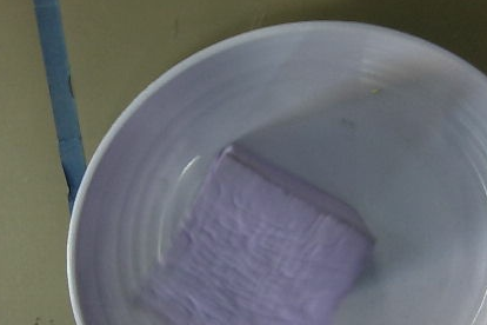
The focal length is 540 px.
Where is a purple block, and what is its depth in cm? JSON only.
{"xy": [265, 258], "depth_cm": 23.9}
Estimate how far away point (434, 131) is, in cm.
22.4
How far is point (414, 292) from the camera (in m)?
0.244
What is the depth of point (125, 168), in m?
0.214
